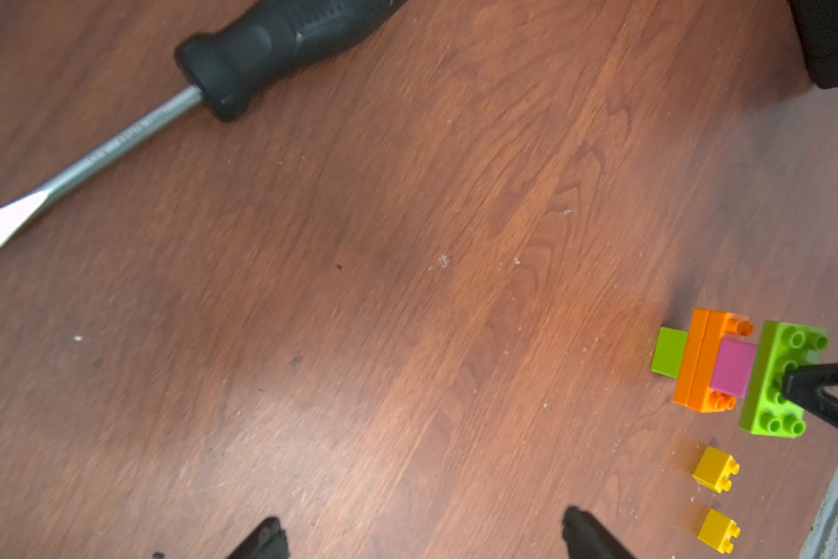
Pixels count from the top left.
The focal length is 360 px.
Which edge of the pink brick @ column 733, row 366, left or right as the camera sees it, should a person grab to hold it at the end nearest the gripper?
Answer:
left
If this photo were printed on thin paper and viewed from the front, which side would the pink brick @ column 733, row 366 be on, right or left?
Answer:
right
